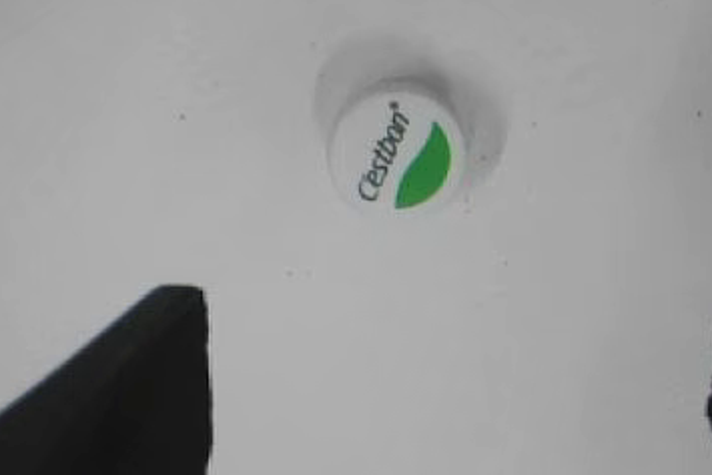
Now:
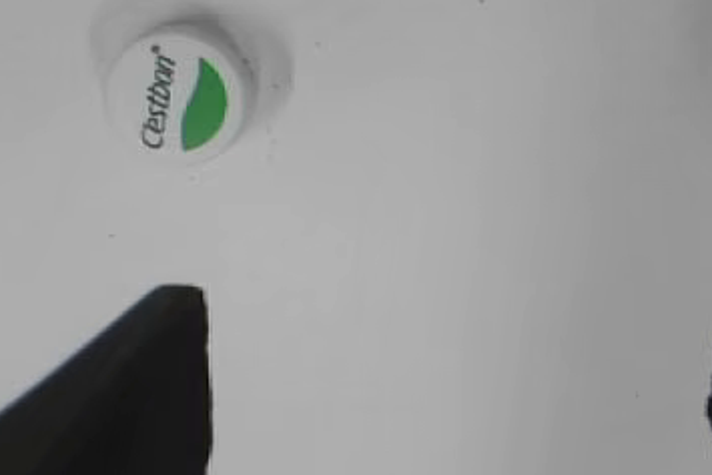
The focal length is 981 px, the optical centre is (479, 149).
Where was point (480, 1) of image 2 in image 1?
[698, 109]
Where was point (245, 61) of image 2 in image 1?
[465, 129]
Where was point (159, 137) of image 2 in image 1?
[375, 191]
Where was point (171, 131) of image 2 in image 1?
[388, 187]
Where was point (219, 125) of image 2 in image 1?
[437, 187]
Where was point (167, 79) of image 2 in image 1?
[397, 136]
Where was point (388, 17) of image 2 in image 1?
[608, 109]
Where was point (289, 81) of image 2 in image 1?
[499, 154]
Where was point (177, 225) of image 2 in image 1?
[356, 276]
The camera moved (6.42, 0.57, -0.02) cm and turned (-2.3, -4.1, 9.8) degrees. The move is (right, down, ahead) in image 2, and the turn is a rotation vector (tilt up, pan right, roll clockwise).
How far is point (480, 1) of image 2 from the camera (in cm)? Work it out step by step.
Match in image 1: (698, 109)
Lens distortion: small
With the camera's turn undone = (698, 109) rotated by (2.3, 4.1, -9.8) degrees = (760, 25)
Shift in x = 760 - 480 = 280 px
Pixels from centre = 760 - 479 = 281 px
Depth = (focal length · move right - pixels from centre · move ahead) / shift = (981 · 6.42 - 281 · (-0.02)) / 280 = (6298.02 - (-5.62)) / 280 = 6303.64 / 280 = 22.5 cm
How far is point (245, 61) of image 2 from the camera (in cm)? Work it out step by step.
Match in image 1: (465, 129)
Lens distortion: small
With the camera's turn undone = (465, 129) rotated by (2.3, 4.1, -9.8) degrees = (528, 86)
Shift in x = 528 - 245 = 283 px
Pixels from centre = 528 - 479 = 49 px
Depth = (focal length · move right - pixels from centre · move ahead) / shift = (981 · 6.42 - 49 · (-0.02)) / 283 = (6298.02 - (-0.98)) / 283 = 6299 / 283 = 22.3 cm
